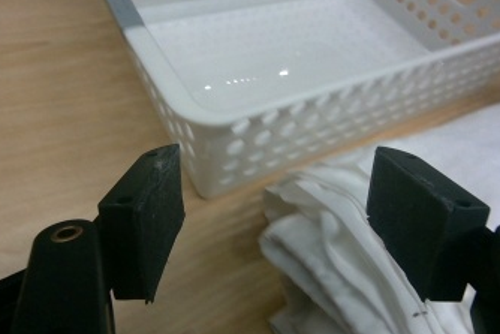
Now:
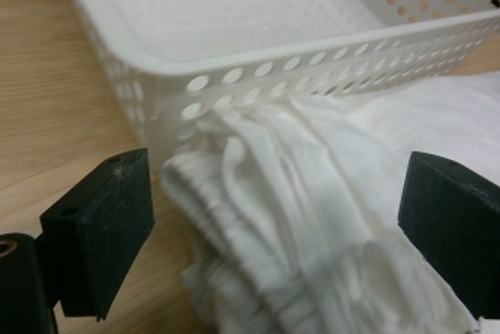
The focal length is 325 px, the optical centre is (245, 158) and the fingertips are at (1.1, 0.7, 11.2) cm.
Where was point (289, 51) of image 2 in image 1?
[319, 91]
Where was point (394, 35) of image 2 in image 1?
[419, 63]
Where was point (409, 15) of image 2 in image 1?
[440, 29]
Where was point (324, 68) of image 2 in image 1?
[353, 98]
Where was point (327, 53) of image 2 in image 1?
[355, 87]
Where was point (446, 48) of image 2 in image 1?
[479, 64]
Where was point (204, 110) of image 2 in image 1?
[246, 145]
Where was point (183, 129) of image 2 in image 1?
[229, 162]
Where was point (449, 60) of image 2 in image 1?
[485, 73]
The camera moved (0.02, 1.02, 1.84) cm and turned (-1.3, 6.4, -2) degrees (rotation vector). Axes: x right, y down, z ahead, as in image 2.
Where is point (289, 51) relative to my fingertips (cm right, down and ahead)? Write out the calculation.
In image 1: (319, 91)
Lens distortion: small
With the camera's turn undone = (319, 91) rotated by (1.3, -6.4, 2) degrees = (284, 87)
Disparity in y = 87 - 51 = 36 px
Pixels from centre = 87 - 158 = -71 px
Depth = (focal length * move down - pixels from centre * move ahead) / disparity = (325 * 1.02 - (-71) * 1.84) / 36 = (331.5 - (-130.64)) / 36 = 462.14 / 36 = 12.8 cm
Right of the camera = (x - centre x) * depth / focal length = (289 - 245) * 12.8 / 325 = 1.7 cm
Down from the camera = (y - centre y) * depth / focal length = (51 - 158) * 12.8 / 325 = -4.2 cm
Offset = (right, down, depth) - fingertips = (1.7, -4.2, 12.8) - (1.1, 0.7, 11.2) = (0.6, -4.9, 1.6) cm
Is that point where the fingertips would close? no
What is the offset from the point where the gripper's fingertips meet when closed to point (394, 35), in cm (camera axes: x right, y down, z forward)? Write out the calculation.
In image 1: (419, 63)
Lens distortion: small
With the camera's turn undone = (419, 63) rotated by (1.3, -6.4, 2) degrees = (379, 65)
Disparity in y = 65 - 35 = 30 px
Pixels from centre = 65 - 158 = -93 px
Depth = (focal length * move down - pixels from centre * move ahead) / disparity = (325 * 1.02 - (-93) * 1.84) / 30 = (331.5 - (-171.12)) / 30 = 502.62 / 30 = 16.8 cm
Right of the camera = (x - centre x) * depth / focal length = (394 - 245) * 16.8 / 325 = 7.7 cm
Down from the camera = (y - centre y) * depth / focal length = (35 - 158) * 16.8 / 325 = -6.4 cm
Offset = (right, down, depth) - fingertips = (7.7, -6.4, 16.8) - (1.1, 0.7, 11.2) = (6.6, -7.1, 5.6) cm
Is that point where the fingertips would close? no
